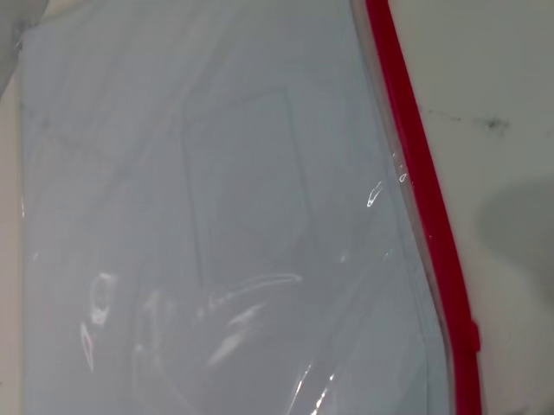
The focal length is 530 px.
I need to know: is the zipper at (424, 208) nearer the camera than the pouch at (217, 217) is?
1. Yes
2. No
1. Yes
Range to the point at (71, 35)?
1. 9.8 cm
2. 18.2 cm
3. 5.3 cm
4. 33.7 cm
4. 33.7 cm
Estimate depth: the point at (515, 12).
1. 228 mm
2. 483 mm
1. 228 mm
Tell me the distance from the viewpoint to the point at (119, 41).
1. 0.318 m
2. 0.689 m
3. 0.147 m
1. 0.318 m
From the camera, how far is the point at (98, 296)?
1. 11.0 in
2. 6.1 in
1. 11.0 in
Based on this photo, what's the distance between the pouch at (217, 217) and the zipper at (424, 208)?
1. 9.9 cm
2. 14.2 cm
1. 9.9 cm
